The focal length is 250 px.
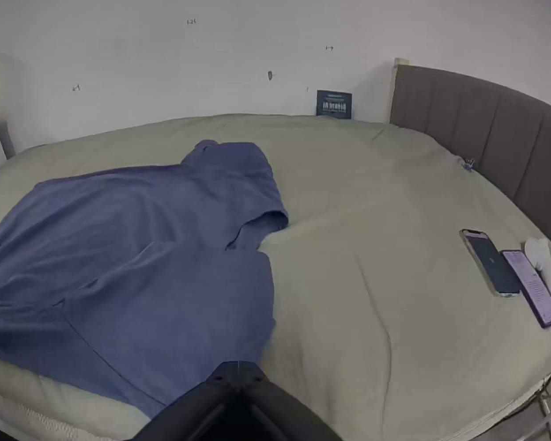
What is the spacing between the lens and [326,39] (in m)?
0.960

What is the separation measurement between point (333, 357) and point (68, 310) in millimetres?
282

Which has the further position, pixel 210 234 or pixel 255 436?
pixel 210 234

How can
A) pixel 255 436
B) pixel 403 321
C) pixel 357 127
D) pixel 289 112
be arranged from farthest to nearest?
pixel 289 112, pixel 357 127, pixel 403 321, pixel 255 436

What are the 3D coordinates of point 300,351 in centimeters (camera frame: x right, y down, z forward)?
(2.5, 11.6, 20.5)

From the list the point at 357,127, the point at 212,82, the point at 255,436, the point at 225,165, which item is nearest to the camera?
the point at 255,436

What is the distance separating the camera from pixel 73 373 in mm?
151

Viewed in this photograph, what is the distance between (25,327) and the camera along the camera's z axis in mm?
158

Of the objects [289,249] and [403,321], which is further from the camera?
[289,249]

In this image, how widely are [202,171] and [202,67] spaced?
81.7 centimetres

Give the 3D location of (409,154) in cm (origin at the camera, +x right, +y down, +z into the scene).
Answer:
(36.4, -18.5, 61.9)

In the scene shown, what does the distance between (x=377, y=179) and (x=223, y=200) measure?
1.020ft

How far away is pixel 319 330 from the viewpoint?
0.224 meters

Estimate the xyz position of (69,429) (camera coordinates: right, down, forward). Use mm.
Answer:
(-176, 178, 111)

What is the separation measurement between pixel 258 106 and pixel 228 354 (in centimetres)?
112.3

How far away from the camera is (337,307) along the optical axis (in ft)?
0.812

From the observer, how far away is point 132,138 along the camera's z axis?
2.478 feet

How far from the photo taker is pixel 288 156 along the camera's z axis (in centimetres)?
56.7

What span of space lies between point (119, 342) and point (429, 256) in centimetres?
39.6

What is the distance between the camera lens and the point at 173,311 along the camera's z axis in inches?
8.75

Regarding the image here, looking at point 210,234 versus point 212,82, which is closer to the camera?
point 210,234

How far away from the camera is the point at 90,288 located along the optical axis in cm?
22.0

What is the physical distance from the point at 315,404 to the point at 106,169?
62.9cm
